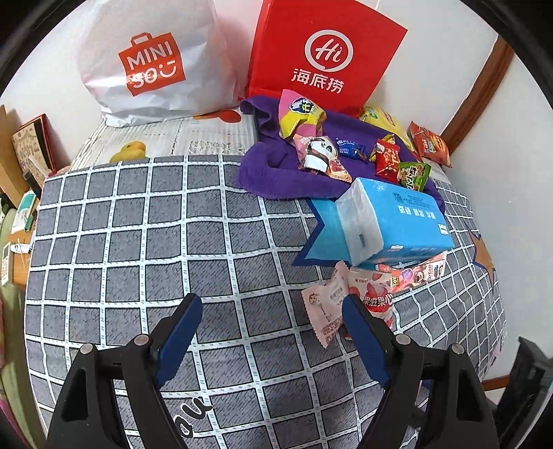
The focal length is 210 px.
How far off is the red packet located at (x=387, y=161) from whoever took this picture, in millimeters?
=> The camera is 296 mm from the red packet located at (x=387, y=161).
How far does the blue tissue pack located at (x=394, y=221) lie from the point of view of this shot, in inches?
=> It's about 7.4 in away.
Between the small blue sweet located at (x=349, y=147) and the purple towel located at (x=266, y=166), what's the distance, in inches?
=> Looks like 7.3 in.
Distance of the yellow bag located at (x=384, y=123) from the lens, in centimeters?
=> Looks like 38.5 cm.
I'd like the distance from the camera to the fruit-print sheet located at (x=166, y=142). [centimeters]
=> Around 25.2 cm.
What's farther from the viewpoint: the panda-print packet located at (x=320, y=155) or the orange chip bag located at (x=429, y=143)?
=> That's the orange chip bag.
